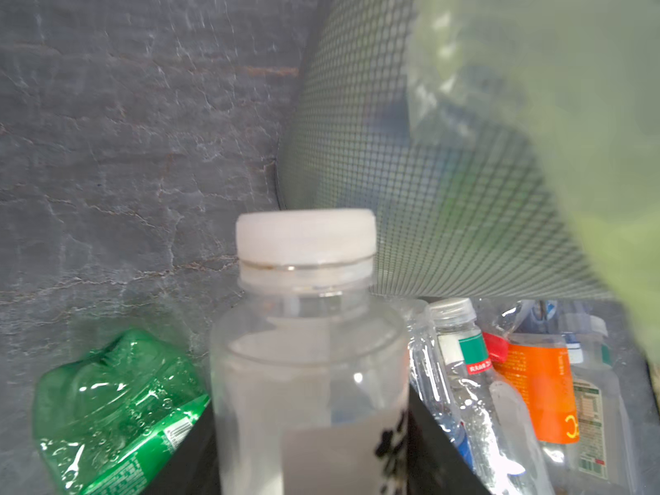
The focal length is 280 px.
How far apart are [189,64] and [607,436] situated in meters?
0.503

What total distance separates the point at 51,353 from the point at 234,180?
173 millimetres

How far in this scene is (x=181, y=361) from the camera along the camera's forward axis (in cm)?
18.3

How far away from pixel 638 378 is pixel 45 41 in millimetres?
749

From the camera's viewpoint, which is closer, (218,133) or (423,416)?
(423,416)

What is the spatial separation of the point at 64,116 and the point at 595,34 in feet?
0.971

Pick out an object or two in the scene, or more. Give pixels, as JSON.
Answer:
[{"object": "clear white-capped bottle", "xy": [306, 342]}]

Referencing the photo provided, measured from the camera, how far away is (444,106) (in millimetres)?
64

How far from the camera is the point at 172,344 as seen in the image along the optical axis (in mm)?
201

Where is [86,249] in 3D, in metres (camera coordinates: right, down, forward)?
(-0.178, 0.002, 0.190)

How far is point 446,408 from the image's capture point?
0.753ft

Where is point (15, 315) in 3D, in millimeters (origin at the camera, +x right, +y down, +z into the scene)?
(-208, 42, 169)

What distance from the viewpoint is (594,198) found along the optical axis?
0.174 feet

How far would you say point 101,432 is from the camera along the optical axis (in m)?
0.151

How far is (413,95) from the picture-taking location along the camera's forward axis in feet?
0.215

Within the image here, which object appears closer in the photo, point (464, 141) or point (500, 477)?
point (464, 141)

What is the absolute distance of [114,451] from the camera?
0.154 m

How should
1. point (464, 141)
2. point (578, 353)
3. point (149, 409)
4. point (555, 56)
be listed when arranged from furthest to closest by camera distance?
point (578, 353) > point (149, 409) > point (464, 141) > point (555, 56)
